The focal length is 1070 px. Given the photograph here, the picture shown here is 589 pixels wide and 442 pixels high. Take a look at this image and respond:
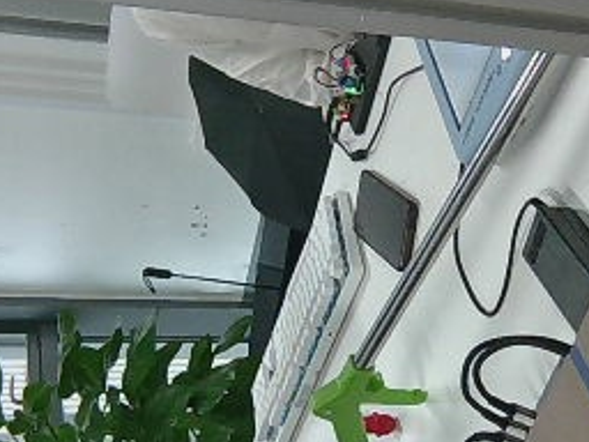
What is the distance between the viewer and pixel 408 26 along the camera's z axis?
45.5 cm

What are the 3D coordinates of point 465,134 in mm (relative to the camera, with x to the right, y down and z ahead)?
(147, -74, 914)

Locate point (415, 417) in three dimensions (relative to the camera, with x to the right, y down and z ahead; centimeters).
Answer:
(12.1, 19.7, 106.0)

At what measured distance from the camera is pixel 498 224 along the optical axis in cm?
90.7

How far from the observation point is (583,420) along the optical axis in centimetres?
63.2

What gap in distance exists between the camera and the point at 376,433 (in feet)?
3.65

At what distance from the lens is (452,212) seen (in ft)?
2.77

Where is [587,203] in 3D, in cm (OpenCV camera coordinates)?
(21.4, -1.3, 77.2)

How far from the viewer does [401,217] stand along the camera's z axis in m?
1.10

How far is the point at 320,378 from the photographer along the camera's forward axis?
4.437 ft

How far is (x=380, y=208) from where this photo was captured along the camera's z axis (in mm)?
1155

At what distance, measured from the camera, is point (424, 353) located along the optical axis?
41.14 inches
